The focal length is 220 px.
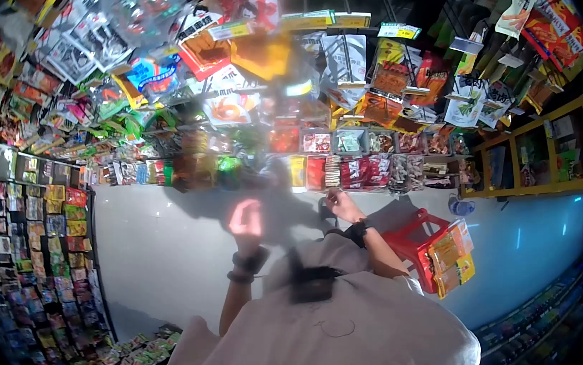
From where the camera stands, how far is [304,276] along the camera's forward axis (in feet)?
1.442

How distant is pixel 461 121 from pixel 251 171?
1.155 m

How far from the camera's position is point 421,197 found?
4.408 ft

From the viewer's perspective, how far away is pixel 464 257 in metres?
0.798

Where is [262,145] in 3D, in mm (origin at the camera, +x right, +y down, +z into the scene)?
(-165, -211, 1245)

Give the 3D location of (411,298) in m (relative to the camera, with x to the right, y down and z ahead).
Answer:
(0.189, 0.182, 0.270)

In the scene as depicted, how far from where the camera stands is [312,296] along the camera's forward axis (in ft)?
1.186

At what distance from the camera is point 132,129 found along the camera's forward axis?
0.951m

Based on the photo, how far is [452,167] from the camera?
51.29 inches

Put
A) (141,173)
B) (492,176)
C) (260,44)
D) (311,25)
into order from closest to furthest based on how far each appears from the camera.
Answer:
(311,25) < (260,44) < (492,176) < (141,173)

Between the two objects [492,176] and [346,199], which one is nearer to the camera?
[346,199]

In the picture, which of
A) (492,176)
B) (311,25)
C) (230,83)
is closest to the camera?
(311,25)

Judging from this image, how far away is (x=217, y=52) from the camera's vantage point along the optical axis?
1.913 feet

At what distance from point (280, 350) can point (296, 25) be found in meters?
0.527

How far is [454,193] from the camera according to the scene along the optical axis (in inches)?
51.22

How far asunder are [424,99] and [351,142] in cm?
56.7

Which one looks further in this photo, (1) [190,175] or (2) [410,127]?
(1) [190,175]

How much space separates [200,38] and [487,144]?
1.594m

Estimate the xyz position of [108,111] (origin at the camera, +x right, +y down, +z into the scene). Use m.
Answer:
(-0.785, -0.298, 0.659)

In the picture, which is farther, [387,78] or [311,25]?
[387,78]

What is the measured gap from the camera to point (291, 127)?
1.295 m

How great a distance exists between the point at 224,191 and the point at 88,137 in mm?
1214

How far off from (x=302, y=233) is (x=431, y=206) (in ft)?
3.145
